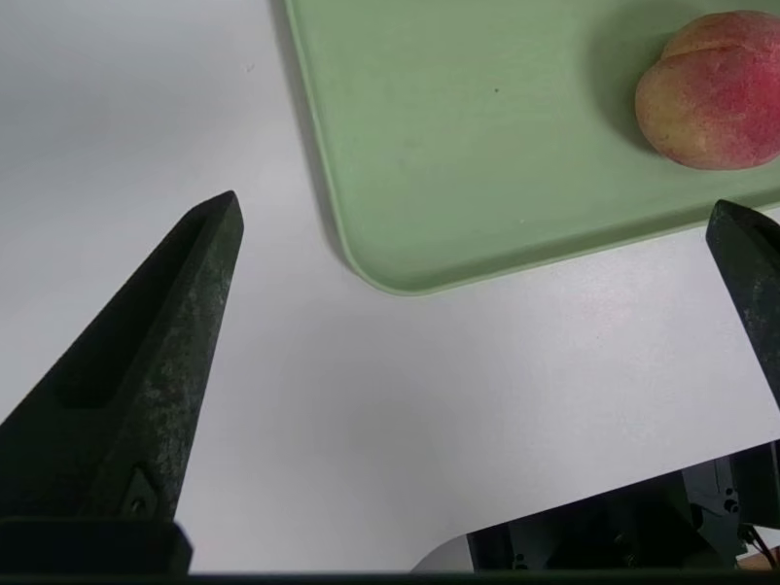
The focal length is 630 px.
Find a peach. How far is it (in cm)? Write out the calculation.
Location: (730, 90)
Endpoints: (728, 13), (728, 169)
Size in the image = 169 - 13 = 156 px
True size ~ 6.6 cm
Distance from the camera = focal length * true size / size in the image = 630 * 6.6 / 156 = 26.7 cm
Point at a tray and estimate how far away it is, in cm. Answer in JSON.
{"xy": [488, 10], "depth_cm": 29.7}
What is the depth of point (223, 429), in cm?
30.9
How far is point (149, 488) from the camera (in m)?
0.080
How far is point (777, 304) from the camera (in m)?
0.100
